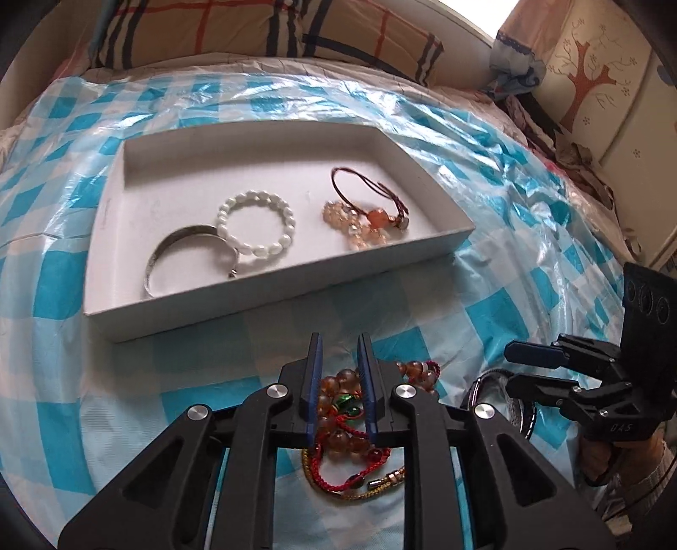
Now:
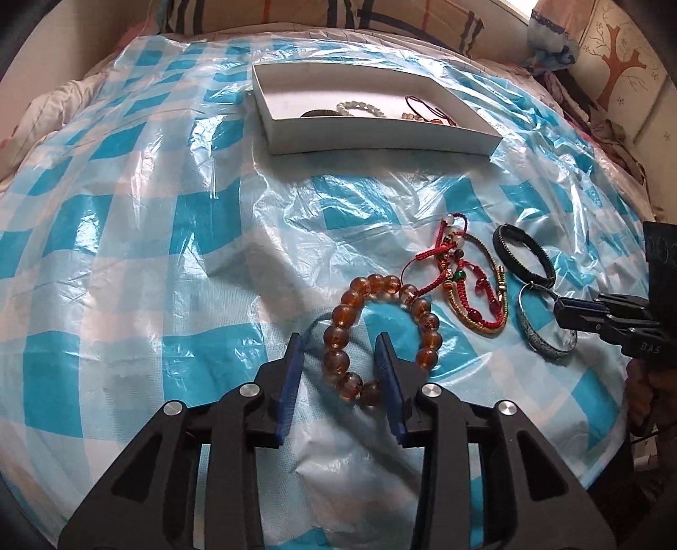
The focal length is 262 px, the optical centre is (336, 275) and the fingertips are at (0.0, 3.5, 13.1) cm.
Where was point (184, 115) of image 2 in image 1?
[34, 248]
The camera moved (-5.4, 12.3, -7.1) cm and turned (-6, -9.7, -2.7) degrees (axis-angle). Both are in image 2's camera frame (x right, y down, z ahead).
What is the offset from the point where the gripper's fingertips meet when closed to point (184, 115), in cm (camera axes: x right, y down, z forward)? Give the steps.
Same point in image 1: (34, 248)
Lens distortion: too large to triangulate
Depth ≈ 20.0 cm
Right of the camera ≈ -16.0 cm
Down from the camera ≈ -16.8 cm
Offset = (right, down, depth) - fingertips = (-16.0, -16.8, 20.0) - (0.0, 3.5, 13.1) = (-16.0, -20.3, 6.9) cm
Between the fingers? no
